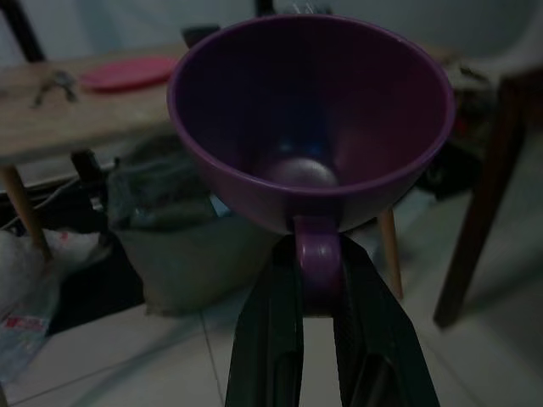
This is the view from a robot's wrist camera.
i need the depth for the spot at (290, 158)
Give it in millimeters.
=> Its depth is about 161 millimeters.
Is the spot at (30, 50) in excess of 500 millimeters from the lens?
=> Yep.
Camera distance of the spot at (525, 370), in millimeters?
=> It's 825 millimeters away.
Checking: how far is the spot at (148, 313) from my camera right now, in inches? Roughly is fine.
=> About 42 inches from the camera.
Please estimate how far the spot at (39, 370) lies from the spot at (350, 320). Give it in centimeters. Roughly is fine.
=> Straight line: 117 centimeters.
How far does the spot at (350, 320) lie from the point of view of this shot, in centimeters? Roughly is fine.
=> The camera is 8 centimeters from the spot at (350, 320).
